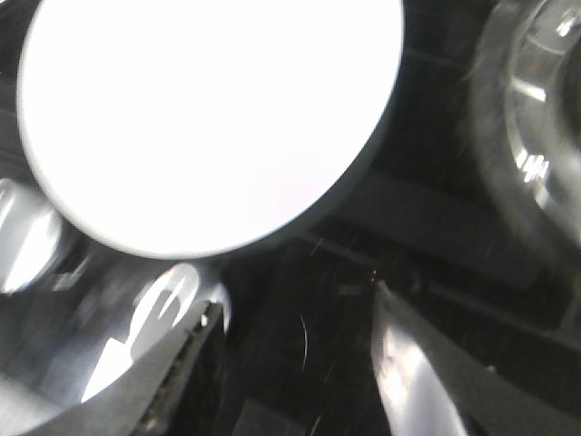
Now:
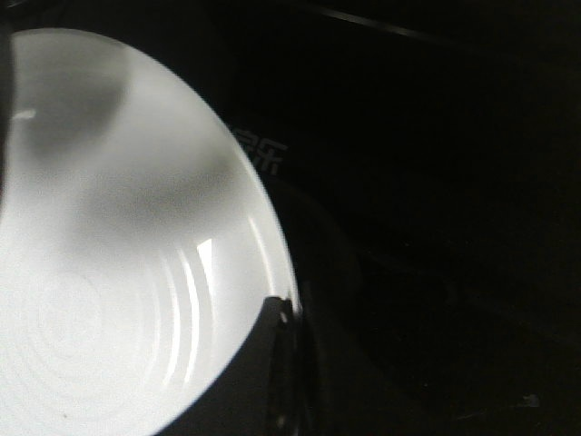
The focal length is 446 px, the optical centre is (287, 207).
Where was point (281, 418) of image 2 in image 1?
on the gripper
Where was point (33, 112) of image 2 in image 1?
out of view
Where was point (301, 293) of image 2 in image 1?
on the gripper
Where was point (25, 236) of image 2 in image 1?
out of view
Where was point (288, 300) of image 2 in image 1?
on the gripper
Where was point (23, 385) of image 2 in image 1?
out of view
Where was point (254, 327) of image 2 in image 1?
on the gripper
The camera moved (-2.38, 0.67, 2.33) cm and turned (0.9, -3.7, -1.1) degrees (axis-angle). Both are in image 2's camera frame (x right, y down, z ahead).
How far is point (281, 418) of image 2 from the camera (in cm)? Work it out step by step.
In image 1: it moves with the camera, so can't triangulate
Estimated depth ≈ 6.5 cm
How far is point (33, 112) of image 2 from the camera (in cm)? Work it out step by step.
In image 1: out of view, so can't triangulate
Estimated depth ≈ 14.6 cm
